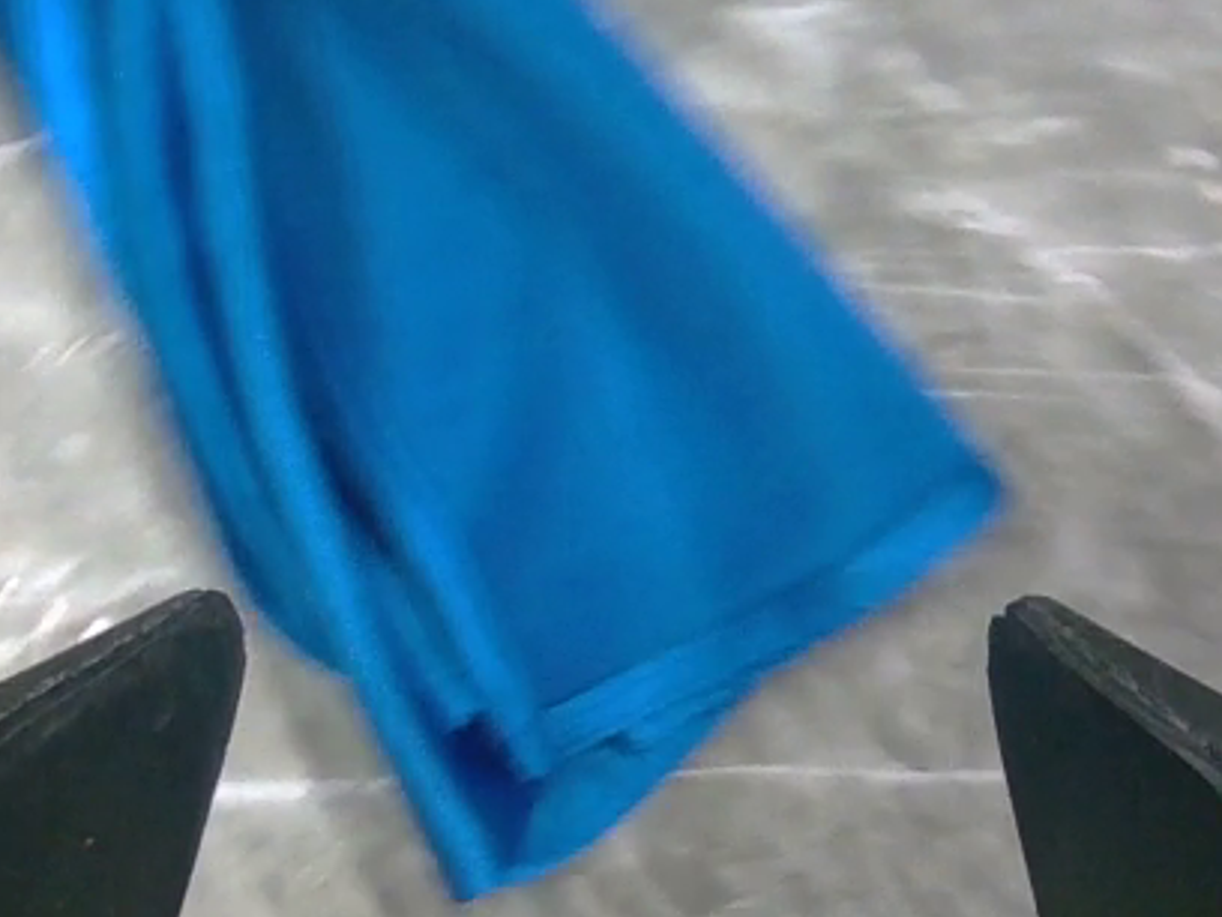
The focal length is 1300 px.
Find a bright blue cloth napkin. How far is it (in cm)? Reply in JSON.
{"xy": [582, 465], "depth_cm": 23.2}
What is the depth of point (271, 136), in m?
0.221
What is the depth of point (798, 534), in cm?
22.6
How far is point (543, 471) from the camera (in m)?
0.232
